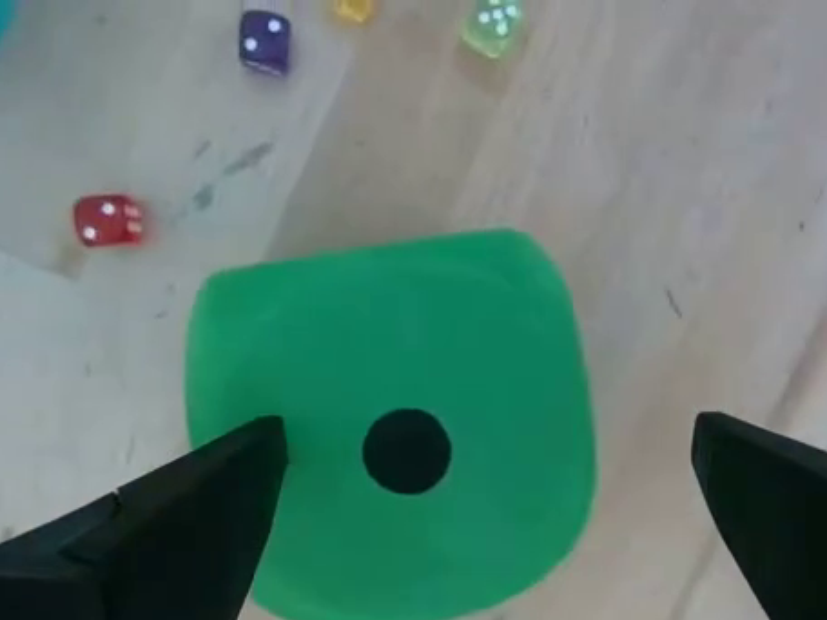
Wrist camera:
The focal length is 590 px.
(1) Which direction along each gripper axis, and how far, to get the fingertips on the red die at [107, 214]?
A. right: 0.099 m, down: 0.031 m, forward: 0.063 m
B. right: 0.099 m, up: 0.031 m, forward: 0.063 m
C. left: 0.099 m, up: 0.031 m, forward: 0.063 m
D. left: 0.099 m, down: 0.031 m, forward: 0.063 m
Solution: C
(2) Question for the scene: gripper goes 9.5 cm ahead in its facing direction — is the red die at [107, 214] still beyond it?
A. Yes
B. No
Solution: B
